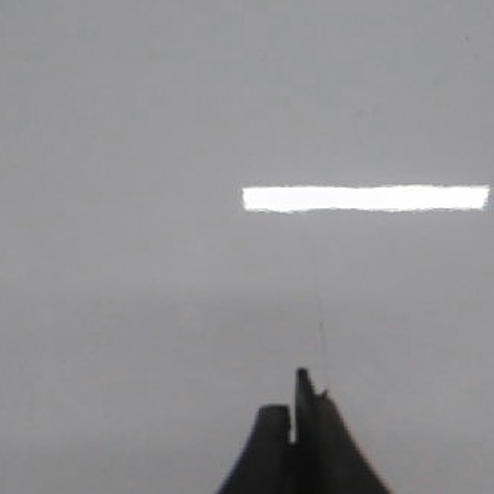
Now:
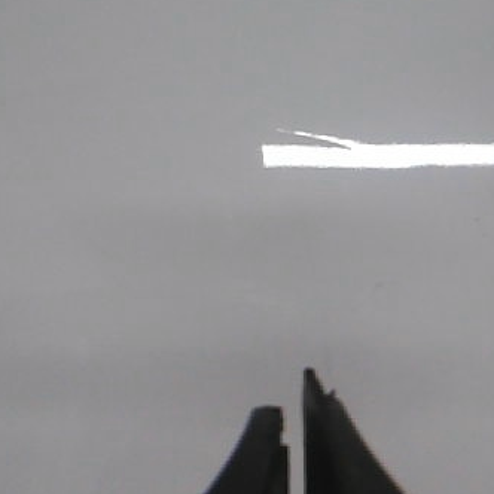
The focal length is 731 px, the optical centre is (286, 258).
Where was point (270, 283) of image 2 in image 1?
[235, 112]
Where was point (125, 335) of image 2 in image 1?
[70, 176]
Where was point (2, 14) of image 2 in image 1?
out of view
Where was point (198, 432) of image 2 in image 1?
[153, 286]
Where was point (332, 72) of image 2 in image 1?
out of view
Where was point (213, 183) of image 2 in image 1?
out of view
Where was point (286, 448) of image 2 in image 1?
on the gripper
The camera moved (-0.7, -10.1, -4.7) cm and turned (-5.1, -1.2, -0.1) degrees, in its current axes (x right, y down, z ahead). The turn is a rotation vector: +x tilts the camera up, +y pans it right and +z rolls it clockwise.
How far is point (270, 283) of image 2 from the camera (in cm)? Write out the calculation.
In image 1: (235, 112)
Lens distortion: small
With the camera's turn undone = (235, 112) rotated by (5.1, 1.2, 0.1) degrees = (250, 43)
Disparity in y = 43 - 283 = -240 px
Pixels from centre = 43 - 258 = -215 px
Depth = (focal length * move down - pixels from centre * move ahead) / disparity = (731 * (-10.1) - (-215) * (-4.7)) / (-240) = (-7383.1 - 1010.5) / (-240) = -8393.6 / (-240) = 35.0 cm
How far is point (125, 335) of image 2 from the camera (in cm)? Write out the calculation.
In image 1: (70, 176)
Lens distortion: small
With the camera's turn undone = (70, 176) rotated by (5.1, 1.2, 0.1) degrees = (84, 110)
Disparity in y = 110 - 335 = -225 px
Pixels from centre = 110 - 258 = -148 px
Depth = (focal length * move down - pixels from centre * move ahead) / disparity = (731 * (-10.1) - (-148) * (-4.7)) / (-225) = (-7383.1 - 695.6) / (-225) = -8078.7 / (-225) = 35.9 cm
